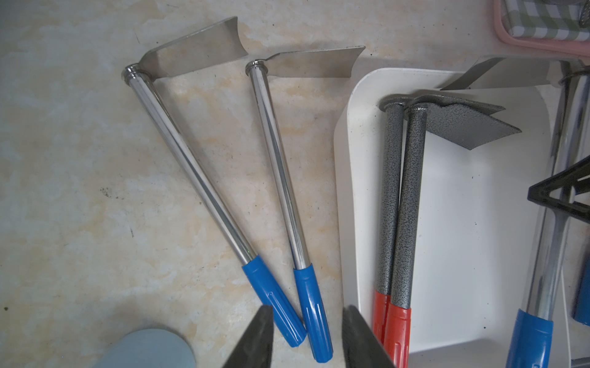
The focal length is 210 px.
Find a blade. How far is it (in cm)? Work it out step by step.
Position in the image: (212, 46)
Edges: (141, 68), (238, 36)
Apparent size = √((238 - 141)² + (68 - 36)²) = 102 px
Real size ≈ 11.2 cm
Distance = focal length × real size / apparent size = 210 × 11.2 / 102 = 23.1 cm
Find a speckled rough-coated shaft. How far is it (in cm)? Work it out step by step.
Position in the image: (404, 246)
Edges: (399, 306), (417, 103)
Apparent size = √((417 - 399)² + (306 - 103)²) = 204 px
Real size ≈ 23.0 cm
Distance = focal length × real size / apparent size = 210 × 23.0 / 204 = 23.7 cm
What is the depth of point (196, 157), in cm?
23.8
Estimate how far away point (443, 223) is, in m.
0.297
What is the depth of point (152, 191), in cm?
24.7
